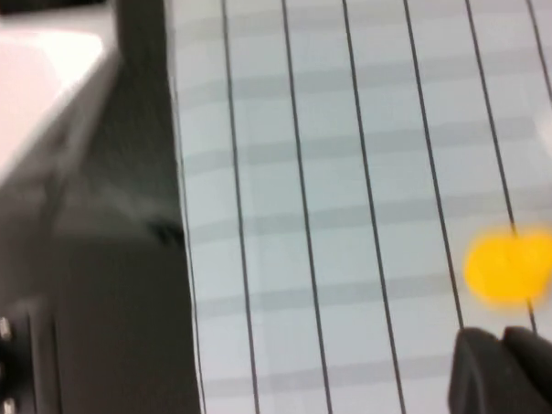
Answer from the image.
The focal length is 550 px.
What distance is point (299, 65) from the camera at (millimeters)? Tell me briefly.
About 363 millimetres from the camera.
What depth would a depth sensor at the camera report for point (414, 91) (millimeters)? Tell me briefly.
I'd say 358 millimetres.
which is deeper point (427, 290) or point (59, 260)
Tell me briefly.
Looks like point (59, 260).
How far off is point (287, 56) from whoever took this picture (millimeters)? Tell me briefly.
The camera is 365 millimetres from point (287, 56).
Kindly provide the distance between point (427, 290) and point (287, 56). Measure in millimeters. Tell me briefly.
About 174 millimetres.
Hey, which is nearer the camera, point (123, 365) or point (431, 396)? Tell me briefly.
point (431, 396)
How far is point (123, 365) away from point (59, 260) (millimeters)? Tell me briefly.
Around 149 millimetres, point to point.
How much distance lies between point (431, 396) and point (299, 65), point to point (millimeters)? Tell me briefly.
That's roughly 218 millimetres.
